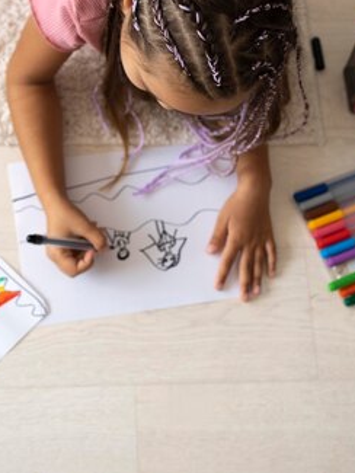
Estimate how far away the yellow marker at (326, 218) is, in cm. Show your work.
Opposite edges: (307, 227), (344, 212)
Physical size parallel to the image plane ≈ 4.7 cm
Size in pixels = √((344 − 307)² + (227 − 212)²) = 40 px
Focal length ≈ 590 px
Depth = focal length × physical size ÷ size in pixels = 590 × 4.7 ÷ 40 = 69.3 cm
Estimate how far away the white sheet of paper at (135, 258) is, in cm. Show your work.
Opposite edges: (8, 184), (235, 184)
Physical size parallel to the image plane ≈ 26.2 cm
Size in pixels = 235 − 8 = 227 px
Depth = focal length × physical size ÷ size in pixels = 590 × 26.2 ÷ 227 = 68.1 cm
